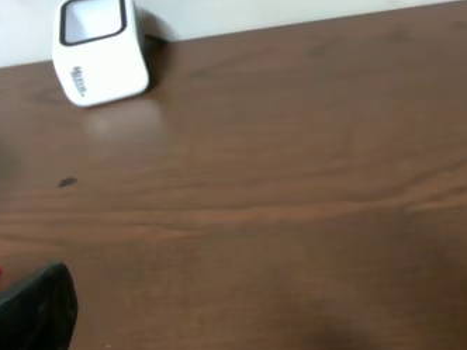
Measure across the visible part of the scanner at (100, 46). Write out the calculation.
Actual span ≈ 9.0 cm
Edge pixels: (54, 57), (143, 37)
Span in the image = √((143 − 54)² + (57 − 37)²) = 91 px
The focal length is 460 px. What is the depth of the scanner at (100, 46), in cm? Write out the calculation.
Depth = focal length × actual span ÷ span in the image = 460 × 9.0 ÷ 91 = 45.5 cm
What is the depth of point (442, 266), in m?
0.264
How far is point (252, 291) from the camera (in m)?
0.271
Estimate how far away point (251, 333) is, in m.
0.249
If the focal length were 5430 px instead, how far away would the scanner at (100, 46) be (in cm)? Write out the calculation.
Depth = focal length × actual span ÷ span in the image = 5430 × 9.0 ÷ 91 = 537.0 cm
